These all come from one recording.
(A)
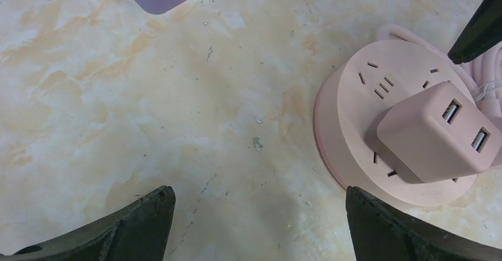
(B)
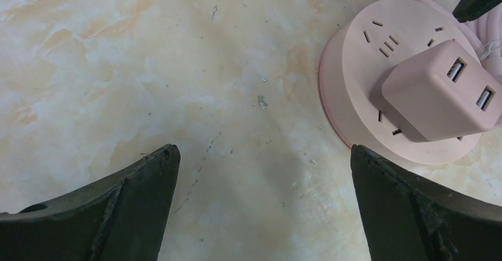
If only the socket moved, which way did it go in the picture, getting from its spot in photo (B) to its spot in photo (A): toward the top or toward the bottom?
toward the bottom
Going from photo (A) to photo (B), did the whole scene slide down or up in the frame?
up
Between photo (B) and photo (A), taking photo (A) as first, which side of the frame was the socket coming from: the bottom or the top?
the bottom
